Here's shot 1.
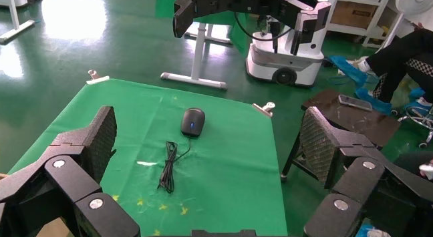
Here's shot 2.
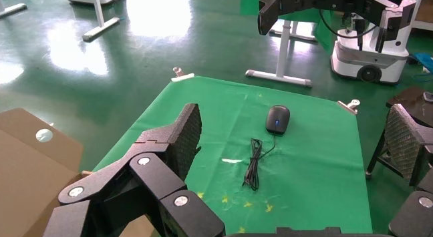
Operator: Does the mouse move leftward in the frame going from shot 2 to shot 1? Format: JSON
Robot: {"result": "yes"}
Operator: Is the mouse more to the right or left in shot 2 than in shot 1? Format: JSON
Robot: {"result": "right"}
